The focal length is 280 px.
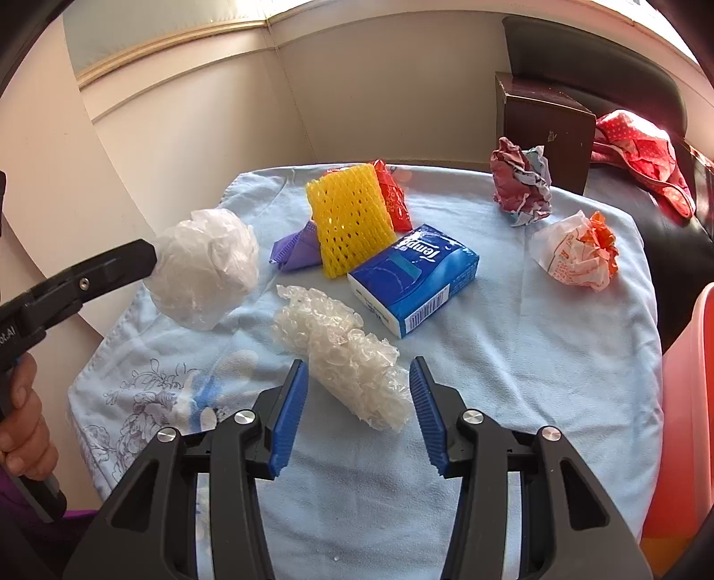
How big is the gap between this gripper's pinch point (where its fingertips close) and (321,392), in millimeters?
43

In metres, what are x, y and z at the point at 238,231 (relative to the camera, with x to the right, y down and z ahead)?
(-0.051, -0.027, 0.108)

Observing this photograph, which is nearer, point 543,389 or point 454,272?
point 543,389

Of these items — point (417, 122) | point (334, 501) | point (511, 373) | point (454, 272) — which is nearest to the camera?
point (334, 501)

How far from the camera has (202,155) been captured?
2.569ft

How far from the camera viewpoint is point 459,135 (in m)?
1.019

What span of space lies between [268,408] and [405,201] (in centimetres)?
23.5

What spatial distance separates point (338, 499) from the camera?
0.372 ft

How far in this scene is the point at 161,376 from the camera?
18.5cm

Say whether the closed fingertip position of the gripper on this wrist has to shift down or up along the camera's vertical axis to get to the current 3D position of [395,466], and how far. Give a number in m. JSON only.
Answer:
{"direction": "down", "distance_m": 0.052}

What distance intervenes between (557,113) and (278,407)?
557 mm

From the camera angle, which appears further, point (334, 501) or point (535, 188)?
point (535, 188)

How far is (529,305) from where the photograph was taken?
0.162m

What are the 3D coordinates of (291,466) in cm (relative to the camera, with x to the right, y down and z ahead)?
(-3.7, 9.6, 12.9)

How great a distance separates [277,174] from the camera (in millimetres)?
352

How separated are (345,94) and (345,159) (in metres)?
0.378

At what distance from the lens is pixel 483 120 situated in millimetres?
911

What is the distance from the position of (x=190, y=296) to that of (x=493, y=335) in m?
0.168

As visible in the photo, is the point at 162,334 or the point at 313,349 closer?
the point at 313,349

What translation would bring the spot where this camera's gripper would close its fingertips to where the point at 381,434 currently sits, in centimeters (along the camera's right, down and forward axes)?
(1.2, 3.9, 0.4)

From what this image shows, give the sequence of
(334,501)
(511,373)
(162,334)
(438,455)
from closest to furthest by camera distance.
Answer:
(438,455), (334,501), (511,373), (162,334)

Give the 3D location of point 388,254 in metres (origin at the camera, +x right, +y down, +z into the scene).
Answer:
(0.020, -0.027, 0.181)

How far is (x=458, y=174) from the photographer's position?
25.4 cm

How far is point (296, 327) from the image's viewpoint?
144 millimetres

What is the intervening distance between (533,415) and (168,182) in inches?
39.91

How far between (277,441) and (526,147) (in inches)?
21.77

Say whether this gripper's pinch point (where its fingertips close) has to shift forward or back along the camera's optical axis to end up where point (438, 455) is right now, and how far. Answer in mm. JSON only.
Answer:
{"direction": "back", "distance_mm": 61}
